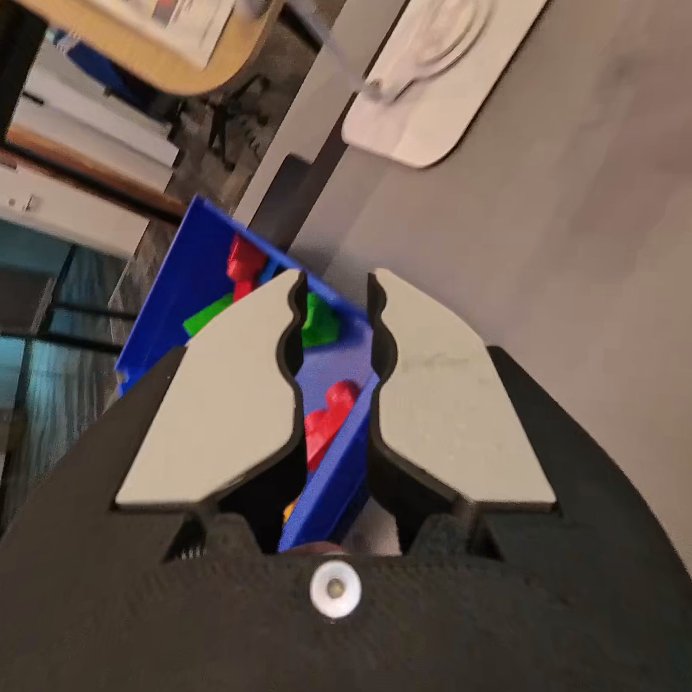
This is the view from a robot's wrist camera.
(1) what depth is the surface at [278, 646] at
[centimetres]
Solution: About 4.8 cm.
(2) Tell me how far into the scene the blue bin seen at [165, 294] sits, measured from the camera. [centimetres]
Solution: About 42.4 cm.
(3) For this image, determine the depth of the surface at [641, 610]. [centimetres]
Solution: About 5.5 cm.
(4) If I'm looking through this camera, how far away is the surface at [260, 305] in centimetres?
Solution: About 10.6 cm.
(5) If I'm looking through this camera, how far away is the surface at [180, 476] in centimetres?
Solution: About 6.8 cm.
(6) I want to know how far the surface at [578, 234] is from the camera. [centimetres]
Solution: About 22.6 cm.
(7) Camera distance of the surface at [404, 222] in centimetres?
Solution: About 32.4 cm.
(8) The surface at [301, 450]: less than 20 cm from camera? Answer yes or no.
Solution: Yes.
